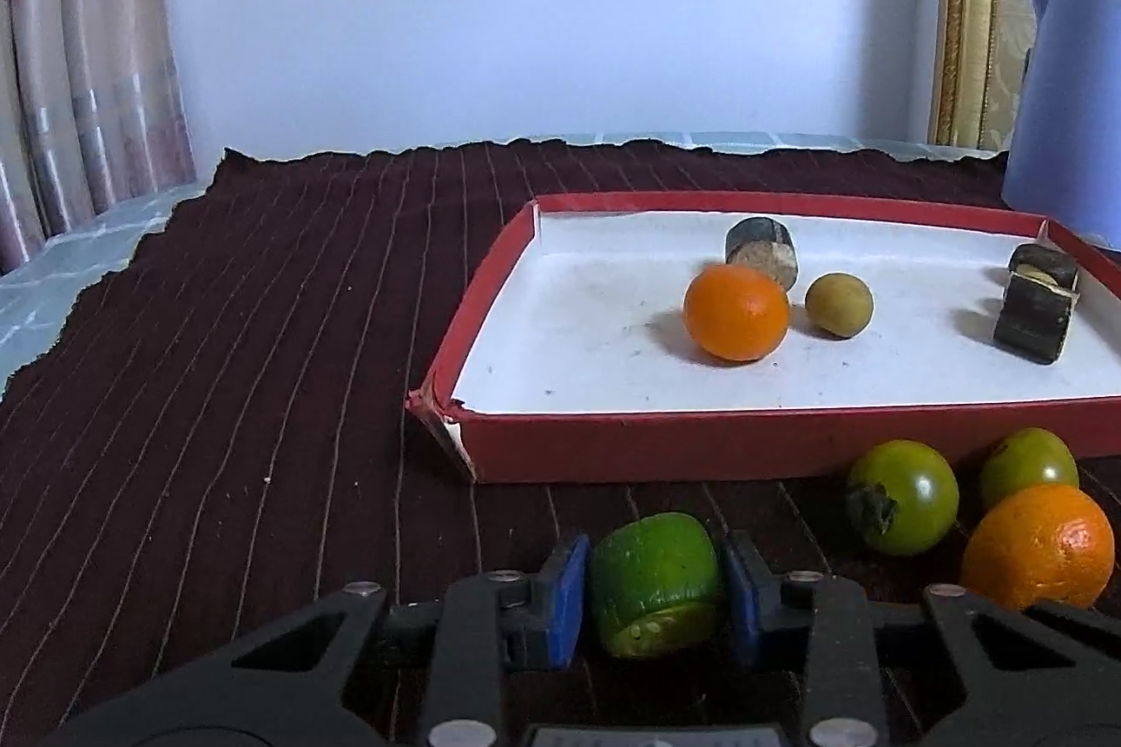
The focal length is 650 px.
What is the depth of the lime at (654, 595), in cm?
14.0
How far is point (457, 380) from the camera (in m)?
0.213
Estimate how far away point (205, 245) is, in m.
0.407
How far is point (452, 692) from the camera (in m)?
0.068
